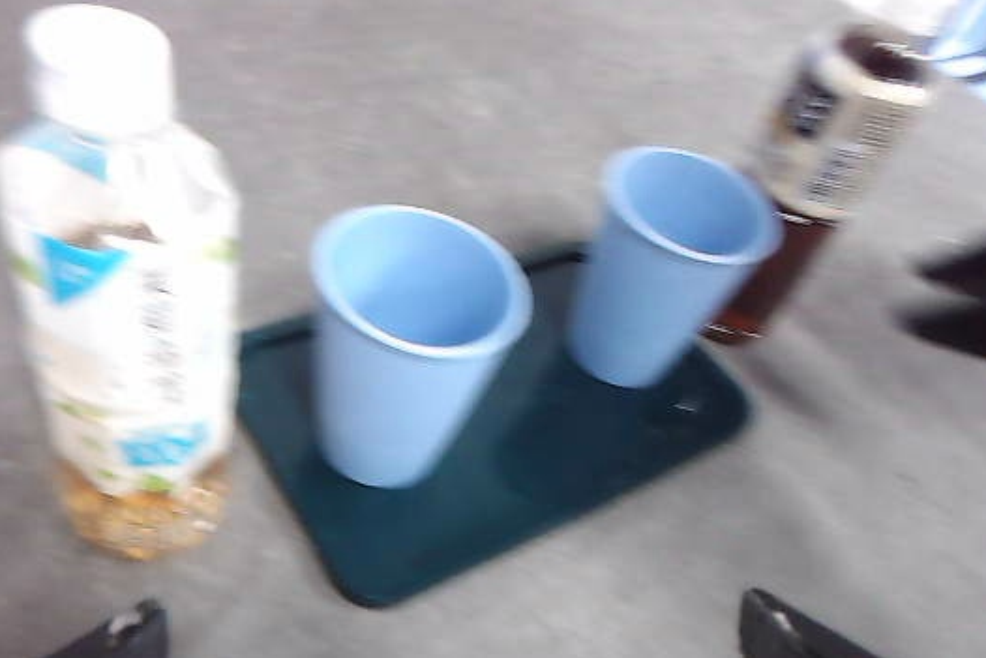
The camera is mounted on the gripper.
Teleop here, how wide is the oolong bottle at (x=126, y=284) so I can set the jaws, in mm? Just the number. 64
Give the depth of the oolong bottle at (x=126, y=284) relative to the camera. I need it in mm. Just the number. 232
